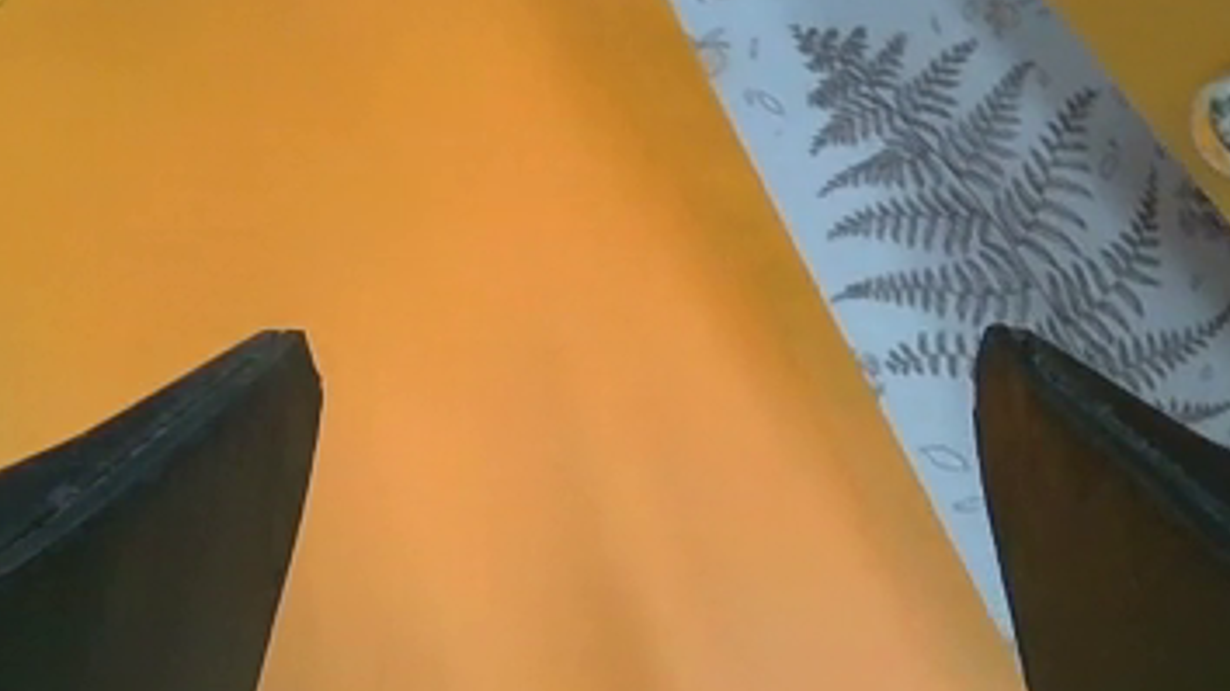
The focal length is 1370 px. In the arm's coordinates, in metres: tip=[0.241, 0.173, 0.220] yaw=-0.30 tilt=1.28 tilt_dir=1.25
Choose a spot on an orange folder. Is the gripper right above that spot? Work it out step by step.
Orange folder: at (634, 633)
Going straight down, the gripper lands at: (593, 593)
Error right in the picture ≈ 0.009 m
Error up in the picture ≈ -0.010 m
Picture right, in the arm's axes = (cos(yaw), sin(yaw)) = (cos(-0.30), sin(-0.30)) = (0.955, -0.296)
Picture up, in the arm's axes = (-sin(yaw), cos(yaw)) = (0.296, 0.955)
Move = error right · picture right + error up · picture up = 0.009 · (0.955, -0.296) + (-0.010) · (0.296, 0.955) = (0.006, -0.012) m
New position = tip + move = (0.241, 0.173) + (0.006, -0.012) = (0.247, 0.161) m
Distance to move = √(0.006² + (-0.012)²) = 0.013 m
Lined up (within 0.02 m)? 0.013 < 0.02, so yes
